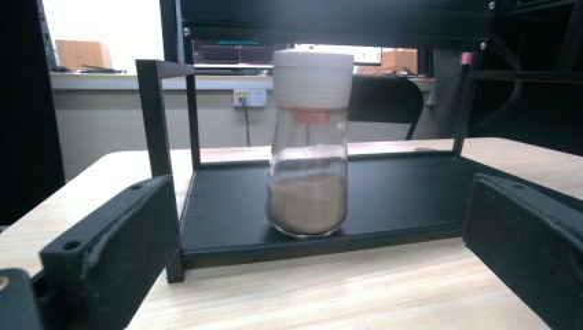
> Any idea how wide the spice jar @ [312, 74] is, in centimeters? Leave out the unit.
6.0
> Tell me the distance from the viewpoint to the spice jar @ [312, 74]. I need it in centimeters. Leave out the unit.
20.1
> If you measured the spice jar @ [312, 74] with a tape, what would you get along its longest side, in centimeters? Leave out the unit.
14.6
